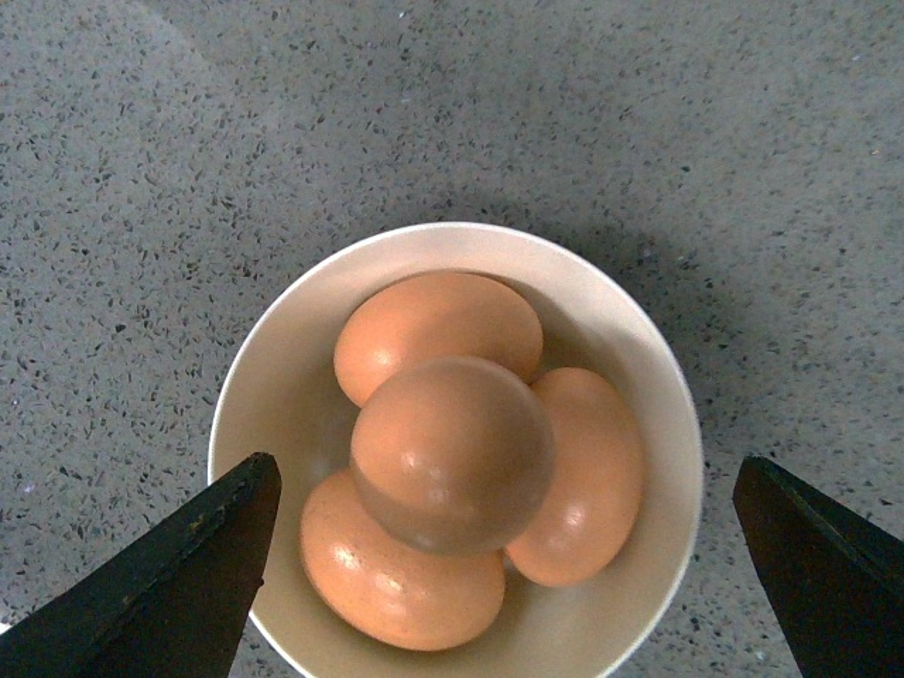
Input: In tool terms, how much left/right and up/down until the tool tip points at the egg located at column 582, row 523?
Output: Roughly 0.9 inches right and 1.4 inches down.
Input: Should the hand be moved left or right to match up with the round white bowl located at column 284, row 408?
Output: The answer is left.
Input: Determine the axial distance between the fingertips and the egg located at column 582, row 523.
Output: 0.8 inches forward.
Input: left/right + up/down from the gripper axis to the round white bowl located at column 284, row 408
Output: The gripper should go 2.1 inches left and 0.9 inches down.
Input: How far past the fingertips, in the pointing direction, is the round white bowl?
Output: 2.0 inches.
